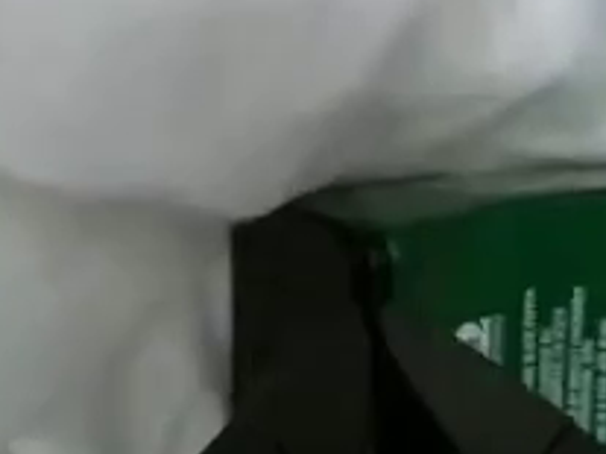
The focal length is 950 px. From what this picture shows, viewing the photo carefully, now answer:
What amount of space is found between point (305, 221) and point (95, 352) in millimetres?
31

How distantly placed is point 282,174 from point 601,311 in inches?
2.09

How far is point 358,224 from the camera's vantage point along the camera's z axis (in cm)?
11.9

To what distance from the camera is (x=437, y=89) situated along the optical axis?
132 mm

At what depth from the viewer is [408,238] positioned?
0.391 feet

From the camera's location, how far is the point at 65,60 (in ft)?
0.332

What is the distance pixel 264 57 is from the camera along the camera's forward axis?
0.113 metres

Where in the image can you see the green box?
[540, 376]

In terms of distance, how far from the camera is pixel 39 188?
105 mm

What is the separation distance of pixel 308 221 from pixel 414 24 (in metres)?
0.029

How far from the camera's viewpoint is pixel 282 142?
0.118 m

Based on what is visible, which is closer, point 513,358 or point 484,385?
point 484,385

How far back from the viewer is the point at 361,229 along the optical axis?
11.9 cm

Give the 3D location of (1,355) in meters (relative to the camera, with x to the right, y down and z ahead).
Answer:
(-0.035, 0.015, 0.109)

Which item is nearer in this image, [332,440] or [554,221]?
[332,440]

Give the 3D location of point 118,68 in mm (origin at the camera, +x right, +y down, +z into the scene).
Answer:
(-21, -18, 104)

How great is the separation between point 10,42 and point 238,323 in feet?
0.167

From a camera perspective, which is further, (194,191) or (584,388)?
(584,388)
